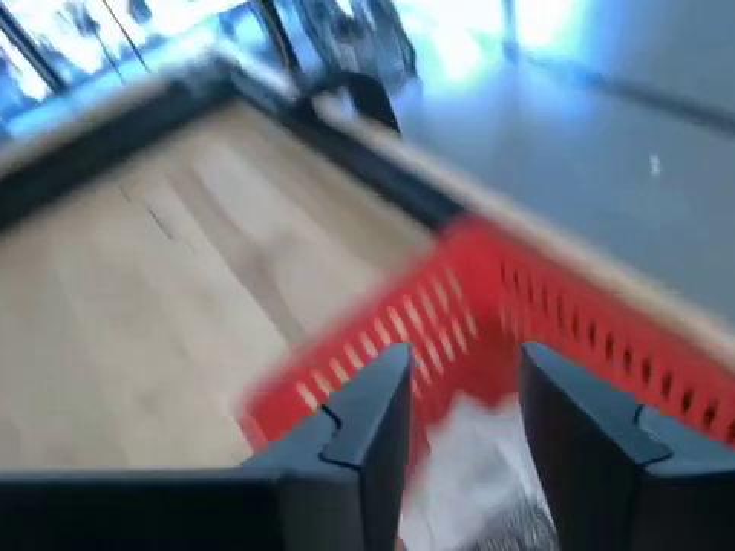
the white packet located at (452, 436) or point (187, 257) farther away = point (187, 257)
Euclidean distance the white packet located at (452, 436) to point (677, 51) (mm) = 1733
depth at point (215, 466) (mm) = 215
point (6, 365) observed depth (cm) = 30.1
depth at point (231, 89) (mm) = 436
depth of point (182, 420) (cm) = 23.6
